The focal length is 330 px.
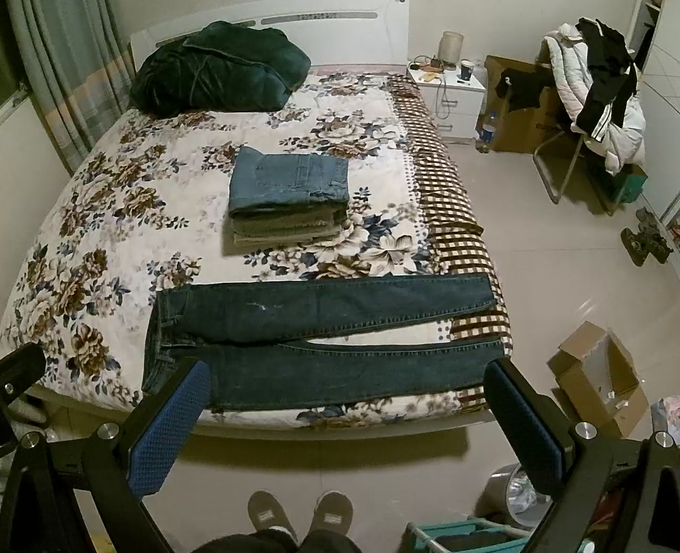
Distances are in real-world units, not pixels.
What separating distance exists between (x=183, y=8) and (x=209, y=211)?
64.10 inches

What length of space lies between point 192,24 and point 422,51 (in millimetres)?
1519

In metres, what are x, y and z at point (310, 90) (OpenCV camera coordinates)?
(-0.156, -0.965, 1.492)

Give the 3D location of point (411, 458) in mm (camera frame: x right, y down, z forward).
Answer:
(245, 634, 986)

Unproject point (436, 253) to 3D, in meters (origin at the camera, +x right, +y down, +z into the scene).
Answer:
(0.263, -0.062, 0.863)

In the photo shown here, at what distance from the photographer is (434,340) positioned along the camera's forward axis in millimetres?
744

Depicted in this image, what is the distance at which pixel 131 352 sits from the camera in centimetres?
74.2

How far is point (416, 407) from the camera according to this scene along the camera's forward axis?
0.680 m

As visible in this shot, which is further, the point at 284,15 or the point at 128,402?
the point at 284,15

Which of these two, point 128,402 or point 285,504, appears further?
point 285,504

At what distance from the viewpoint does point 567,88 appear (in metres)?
1.262

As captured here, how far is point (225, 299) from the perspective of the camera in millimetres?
808

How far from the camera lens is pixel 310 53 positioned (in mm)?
1674

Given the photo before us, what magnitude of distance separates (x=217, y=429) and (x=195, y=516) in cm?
53.5

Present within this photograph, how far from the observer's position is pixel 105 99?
144.5 cm

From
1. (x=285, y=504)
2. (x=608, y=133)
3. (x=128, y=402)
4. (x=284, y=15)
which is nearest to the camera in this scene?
(x=128, y=402)

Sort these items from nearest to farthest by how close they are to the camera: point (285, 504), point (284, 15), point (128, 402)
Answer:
point (128, 402), point (285, 504), point (284, 15)

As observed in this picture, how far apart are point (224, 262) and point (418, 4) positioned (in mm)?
1904

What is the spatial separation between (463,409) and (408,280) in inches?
13.92

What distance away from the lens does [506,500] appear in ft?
2.500

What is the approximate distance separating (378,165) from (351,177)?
0.385 feet

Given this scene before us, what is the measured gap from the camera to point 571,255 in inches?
58.37
